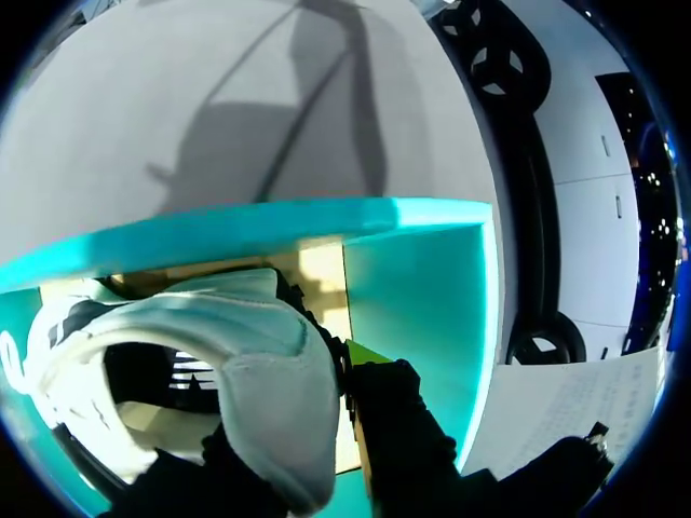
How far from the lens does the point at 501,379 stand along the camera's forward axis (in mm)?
306

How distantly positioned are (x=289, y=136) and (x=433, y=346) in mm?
193

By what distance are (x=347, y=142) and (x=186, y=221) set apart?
0.636 feet

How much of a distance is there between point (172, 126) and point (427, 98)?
0.307 m

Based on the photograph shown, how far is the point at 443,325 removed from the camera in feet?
0.295

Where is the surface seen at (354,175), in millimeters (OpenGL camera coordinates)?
(15, 76, -201)

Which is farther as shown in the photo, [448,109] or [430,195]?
[448,109]

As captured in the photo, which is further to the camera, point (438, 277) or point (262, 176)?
point (262, 176)

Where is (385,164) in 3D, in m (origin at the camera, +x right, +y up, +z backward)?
(0.048, 0.094, -0.213)

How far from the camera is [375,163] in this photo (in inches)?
8.21

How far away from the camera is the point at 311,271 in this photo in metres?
0.185

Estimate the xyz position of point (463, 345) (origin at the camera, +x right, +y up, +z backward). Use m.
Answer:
(0.052, -0.036, -0.079)

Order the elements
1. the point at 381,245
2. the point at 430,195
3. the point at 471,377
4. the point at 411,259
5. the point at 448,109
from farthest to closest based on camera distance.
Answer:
the point at 448,109 > the point at 430,195 > the point at 381,245 > the point at 411,259 > the point at 471,377

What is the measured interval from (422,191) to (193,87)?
267 millimetres

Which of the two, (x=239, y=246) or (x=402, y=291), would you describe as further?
(x=402, y=291)

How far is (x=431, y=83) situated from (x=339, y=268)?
1.010 ft

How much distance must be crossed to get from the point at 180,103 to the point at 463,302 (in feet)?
0.873

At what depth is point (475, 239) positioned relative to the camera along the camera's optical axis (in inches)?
2.74

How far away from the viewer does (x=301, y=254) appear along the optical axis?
0.598 ft

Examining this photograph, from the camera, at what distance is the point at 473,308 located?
73mm

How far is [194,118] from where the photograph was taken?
0.148m

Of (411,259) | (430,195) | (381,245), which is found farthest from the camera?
(430,195)

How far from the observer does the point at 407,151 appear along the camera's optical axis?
0.733 feet
